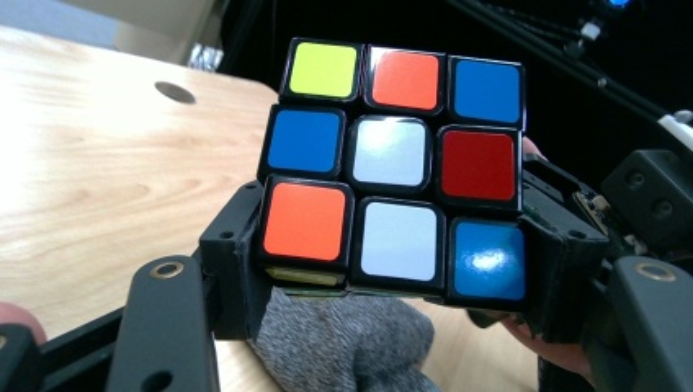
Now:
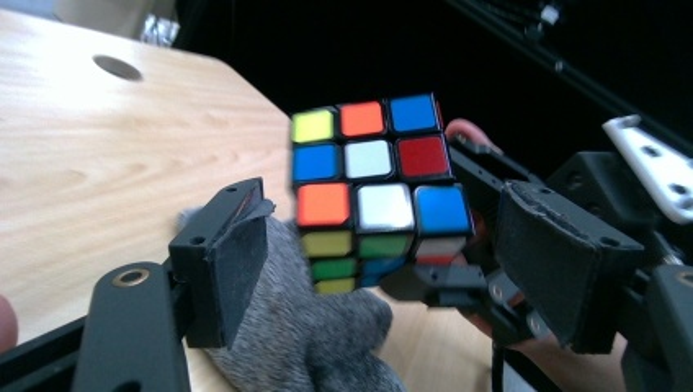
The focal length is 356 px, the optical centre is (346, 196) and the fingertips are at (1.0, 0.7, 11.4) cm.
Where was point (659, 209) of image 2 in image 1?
out of view
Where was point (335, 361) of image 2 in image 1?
[379, 372]
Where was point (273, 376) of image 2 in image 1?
[323, 381]
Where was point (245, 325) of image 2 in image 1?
[296, 332]
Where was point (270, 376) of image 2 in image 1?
[320, 381]
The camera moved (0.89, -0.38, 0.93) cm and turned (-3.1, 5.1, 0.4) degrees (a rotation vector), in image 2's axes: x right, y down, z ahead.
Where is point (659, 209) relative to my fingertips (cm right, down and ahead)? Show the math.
Same point in image 1: out of view, so can't triangulate
Estimated depth: about 15.7 cm
Right of the camera: about 14.0 cm
Down from the camera: about 0.6 cm
From the fingertips = (right, down, depth) - fingertips = (14.0, 0.6, 15.7) - (1.0, 0.7, 11.4) = (13.0, -0.1, 4.3) cm
Between the fingers? no
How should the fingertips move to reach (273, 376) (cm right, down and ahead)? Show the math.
Same point in image 1: (323, 381)
Lens distortion: small
Corrected for the turn = (323, 381) rotated by (3.1, -5.1, -0.4) degrees = (293, 359)
Parallax in x = 293 - 273 = 20 px
Pixels from centre = 293 - 346 = -53 px
Depth = (focal length * move right - pixels from centre * move ahead) / parallax = (356 * 0.89 - (-53) * 0.93) / 20 = (316.84 - (-49.29)) / 20 = 366.13 / 20 = 18.3 cm
Right of the camera: about -3.8 cm
Down from the camera: about 9.4 cm
From the fingertips = (right, down, depth) - fingertips = (-3.8, 9.4, 18.3) - (1.0, 0.7, 11.4) = (-4.8, 8.7, 6.9) cm
Between the fingers? no
